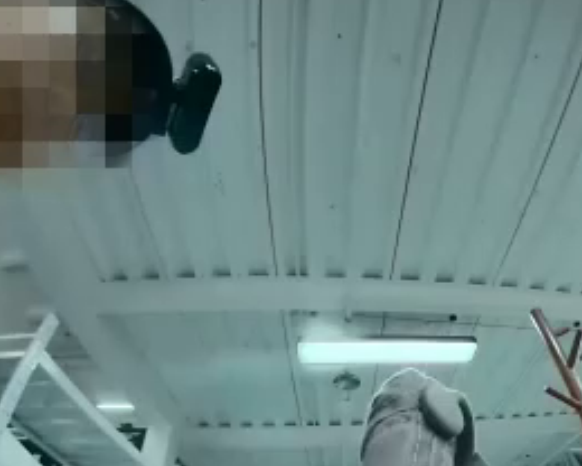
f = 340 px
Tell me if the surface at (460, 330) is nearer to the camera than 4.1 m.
yep
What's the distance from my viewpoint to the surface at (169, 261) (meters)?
2.25 m
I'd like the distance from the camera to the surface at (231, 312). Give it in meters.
2.46 m
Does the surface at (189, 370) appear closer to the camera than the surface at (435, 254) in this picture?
nope
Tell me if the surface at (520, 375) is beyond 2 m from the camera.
yep
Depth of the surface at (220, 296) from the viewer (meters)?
2.15 m
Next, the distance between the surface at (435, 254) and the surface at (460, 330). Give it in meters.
0.79 m
